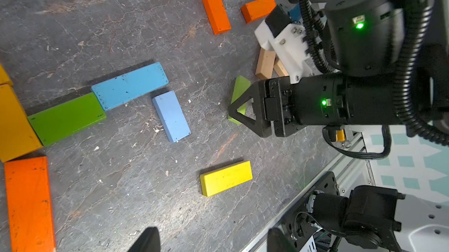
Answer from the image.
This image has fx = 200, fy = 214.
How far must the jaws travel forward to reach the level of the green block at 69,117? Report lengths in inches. 4.8 inches.
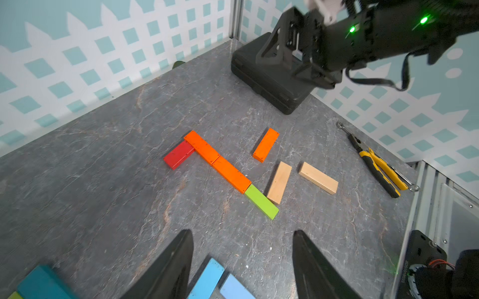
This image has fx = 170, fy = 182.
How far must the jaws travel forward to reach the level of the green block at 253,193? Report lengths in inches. 8.1 inches.
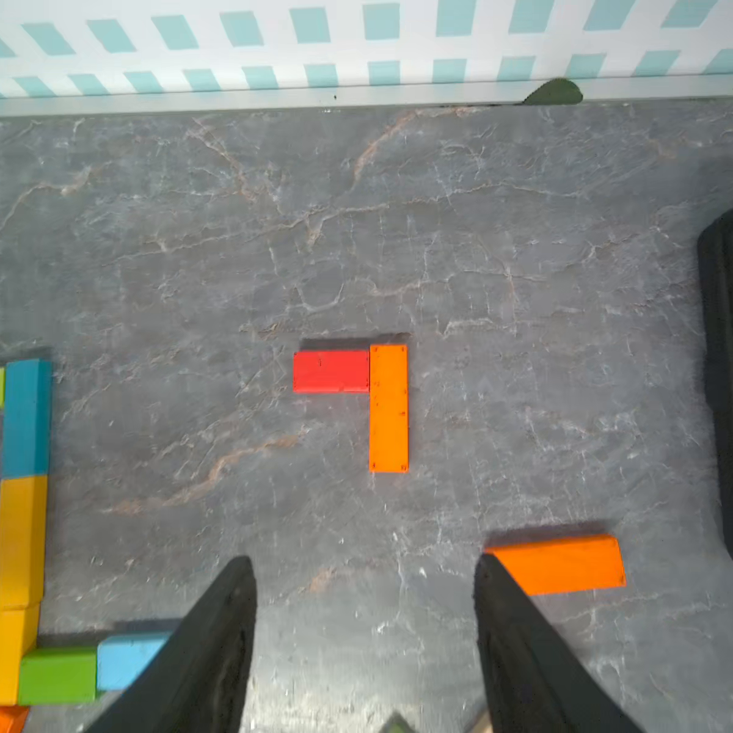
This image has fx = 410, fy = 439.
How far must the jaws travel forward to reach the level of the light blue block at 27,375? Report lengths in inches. 9.2 inches.
